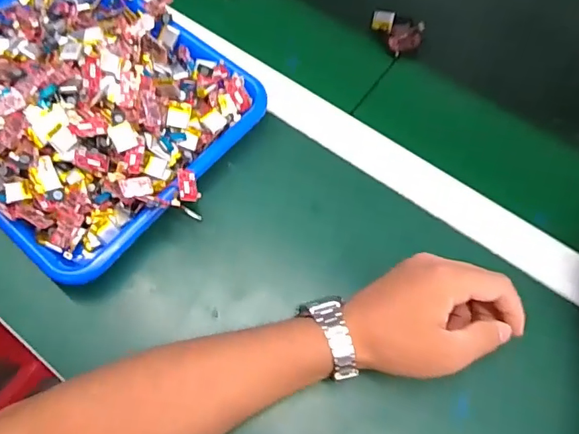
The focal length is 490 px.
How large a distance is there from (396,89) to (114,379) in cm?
45.3

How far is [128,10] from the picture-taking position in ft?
1.499

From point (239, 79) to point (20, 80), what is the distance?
185mm

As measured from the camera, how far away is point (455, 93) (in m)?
0.562

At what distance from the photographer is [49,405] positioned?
28.3 cm

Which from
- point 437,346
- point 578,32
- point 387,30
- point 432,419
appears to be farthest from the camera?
point 578,32

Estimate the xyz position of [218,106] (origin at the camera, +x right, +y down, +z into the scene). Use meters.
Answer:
(-0.066, -0.100, 0.437)

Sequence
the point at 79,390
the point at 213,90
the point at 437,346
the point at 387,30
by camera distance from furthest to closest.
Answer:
1. the point at 387,30
2. the point at 213,90
3. the point at 437,346
4. the point at 79,390

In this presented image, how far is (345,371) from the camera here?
33.9 cm

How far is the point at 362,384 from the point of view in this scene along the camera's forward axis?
37.5 centimetres

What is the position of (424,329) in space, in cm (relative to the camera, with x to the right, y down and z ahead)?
(8.4, 7.3, 32.8)

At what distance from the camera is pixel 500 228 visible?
1.453 feet

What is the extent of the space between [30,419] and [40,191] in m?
0.182

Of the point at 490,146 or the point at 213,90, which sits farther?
the point at 490,146

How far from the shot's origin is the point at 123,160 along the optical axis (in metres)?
0.378

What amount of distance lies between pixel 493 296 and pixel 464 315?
4.1 centimetres

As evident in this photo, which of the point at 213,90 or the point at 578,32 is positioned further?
the point at 578,32

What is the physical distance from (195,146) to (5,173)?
0.160 m

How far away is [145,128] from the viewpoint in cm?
39.7

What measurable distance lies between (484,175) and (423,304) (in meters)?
0.278

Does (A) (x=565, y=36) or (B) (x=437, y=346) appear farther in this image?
(A) (x=565, y=36)

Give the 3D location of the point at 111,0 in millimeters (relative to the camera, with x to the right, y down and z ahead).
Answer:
(-175, -211, 457)

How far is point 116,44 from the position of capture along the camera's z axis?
421 millimetres
